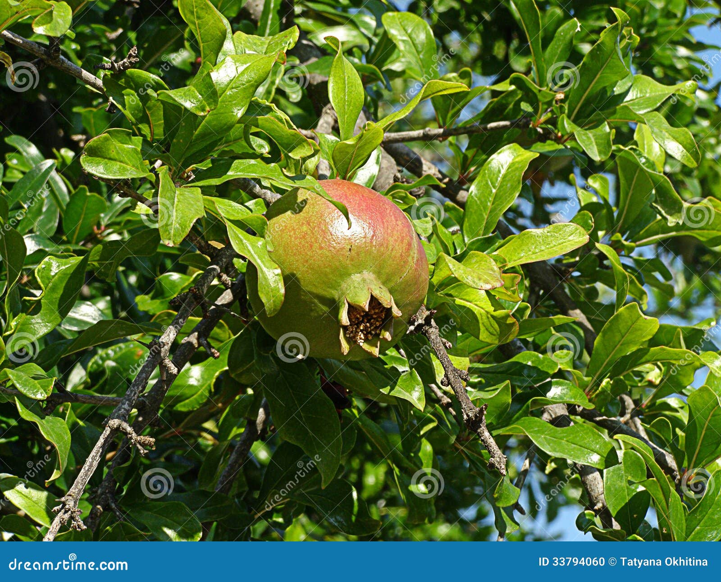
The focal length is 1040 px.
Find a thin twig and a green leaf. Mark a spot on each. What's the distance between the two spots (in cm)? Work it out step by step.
Thin twig: at (132, 398), depth ~ 44.6 cm
Green leaf: at (265, 176), depth ~ 45.8 cm
Difference in the image plane ~ 11.2 cm
Depth difference = 45.8 - 44.6 = 1.2 cm
Straight-line distance = sqrt(difference in the image plane**2 + depth difference**2) = sqrt(11.2**2 + 1.2**2) = 11.3 cm
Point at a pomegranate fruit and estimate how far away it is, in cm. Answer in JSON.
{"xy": [342, 272], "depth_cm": 44.6}
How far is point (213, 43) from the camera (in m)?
0.49
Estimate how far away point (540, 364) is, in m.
0.59
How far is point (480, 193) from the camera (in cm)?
59.1
